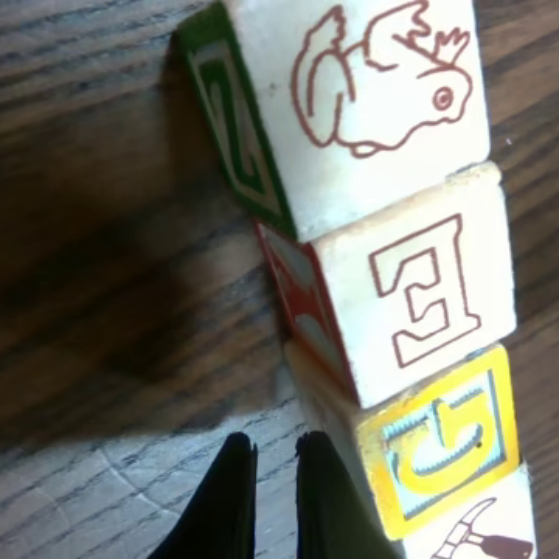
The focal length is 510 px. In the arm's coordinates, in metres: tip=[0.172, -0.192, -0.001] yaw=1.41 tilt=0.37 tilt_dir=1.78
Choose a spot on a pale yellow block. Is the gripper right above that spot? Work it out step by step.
Pale yellow block: pixel (429, 449)
Going straight down, the gripper lands at: (245, 421)
Gap right in the picture ≈ 0.024 m
Gap up in the picture ≈ 0.009 m (measured in the arm's xy plane; from this camera angle, the point appears below the landing spot)
Picture right, in the arm's axes = (cos(yaw), sin(yaw)) = (cos(1.41), sin(1.41)) = (0.160, 0.987)
Picture up, in the arm's axes = (-sin(yaw), cos(yaw)) = (-0.987, 0.160)
Move = gap right × picture right + gap up × picture up = 0.024 × (0.160, 0.987) + 0.009 × (-0.987, 0.160) = (-0.005, 0.025) m
New position = tip + move = (0.172, -0.192) + (-0.005, 0.025) = (0.167, -0.167) m
Length of the move = √((-0.005)² + 0.025²) = 0.025 m
Lined up (within 0.02 m)? 0.025 ≥ 0.02, so no
